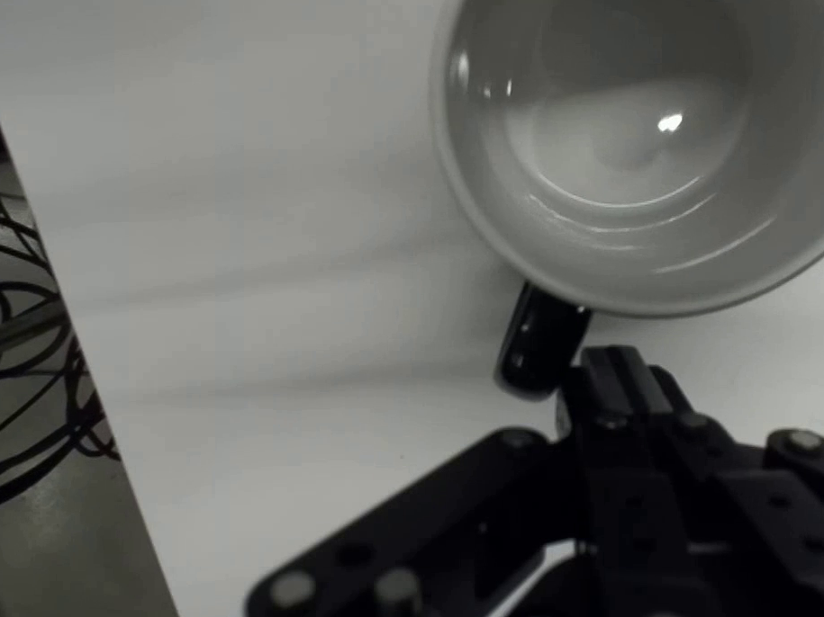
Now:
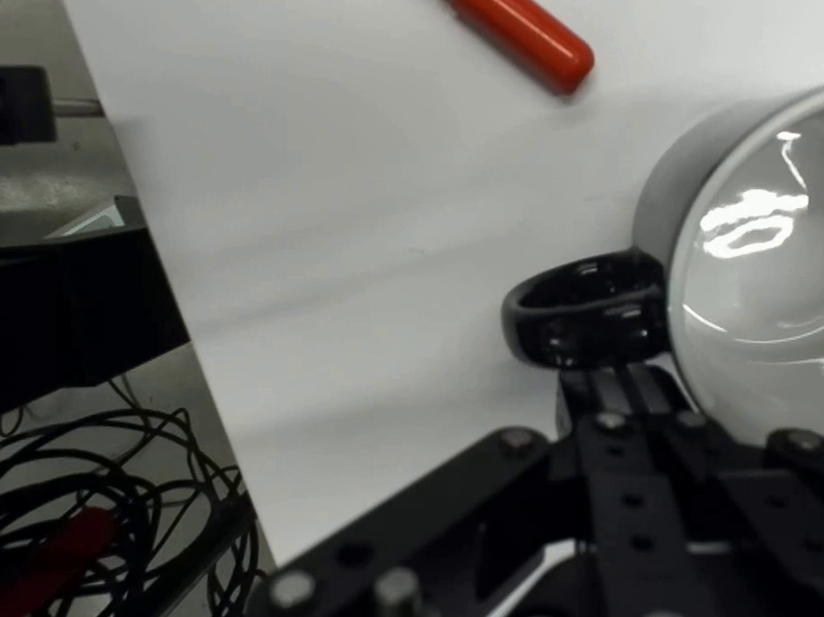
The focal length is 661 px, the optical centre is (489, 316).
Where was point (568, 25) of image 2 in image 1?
out of view
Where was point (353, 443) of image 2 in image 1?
[159, 207]
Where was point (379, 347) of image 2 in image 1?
[187, 93]
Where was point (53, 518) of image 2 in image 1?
out of view
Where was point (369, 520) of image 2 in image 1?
on the gripper
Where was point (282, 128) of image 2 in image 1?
out of view
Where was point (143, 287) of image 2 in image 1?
out of view
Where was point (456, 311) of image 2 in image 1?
[271, 55]
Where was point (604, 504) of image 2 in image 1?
on the gripper
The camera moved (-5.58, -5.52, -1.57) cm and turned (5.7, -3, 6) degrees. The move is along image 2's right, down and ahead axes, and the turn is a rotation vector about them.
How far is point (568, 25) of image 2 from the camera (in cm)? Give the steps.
Match in image 1: out of view, so can't triangulate
Depth by eye ≈ 21.5 cm
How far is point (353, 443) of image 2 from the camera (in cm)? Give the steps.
Match in image 1: (159, 207)
Lens distortion: small
With the camera's turn undone = (159, 207) rotated by (-5.7, 3, -6) degrees = (198, 307)
Parallax in x = 198 - 353 = -155 px
Pixels from centre = 198 - 489 = -291 px
Depth = (focal length · move right - pixels from centre · move ahead) / parallax = (661 · (-5.58) - (-291) · (-1.57)) / (-155) = (-3688.38 - 456.87) / (-155) = -4145.25 / (-155) = 26.7 cm
